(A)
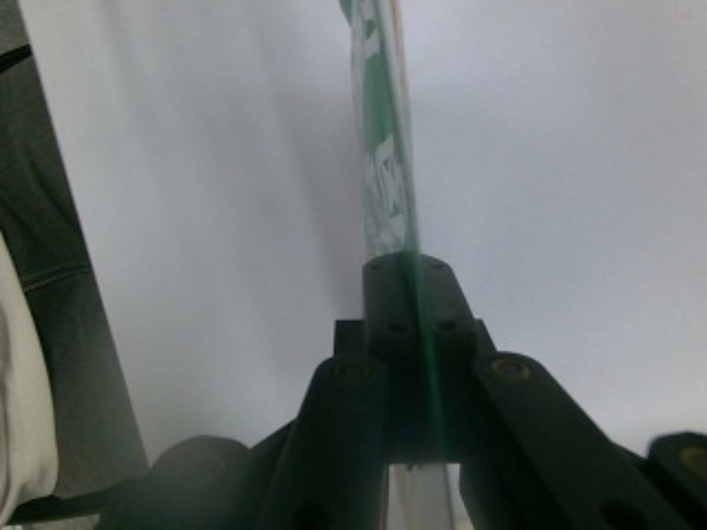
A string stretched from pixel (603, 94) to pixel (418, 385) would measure 0.224m.
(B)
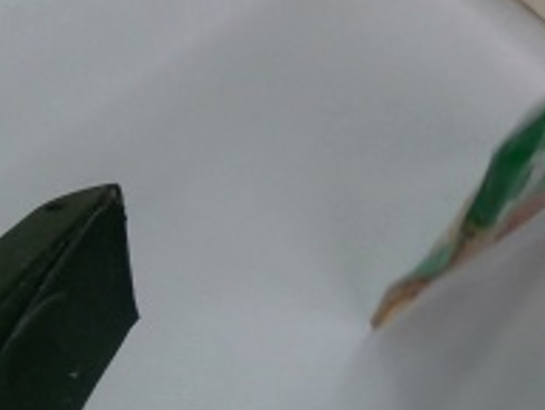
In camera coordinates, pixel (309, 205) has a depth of 0.315m.
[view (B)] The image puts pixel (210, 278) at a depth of 0.294m.
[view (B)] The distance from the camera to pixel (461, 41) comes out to 0.373m.
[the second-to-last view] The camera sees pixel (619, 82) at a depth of 0.238m.
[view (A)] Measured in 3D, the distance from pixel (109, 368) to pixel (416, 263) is 0.386m.
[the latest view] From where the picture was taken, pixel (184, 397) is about 0.272m away.
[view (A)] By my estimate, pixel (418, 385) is 0.080m from the camera.
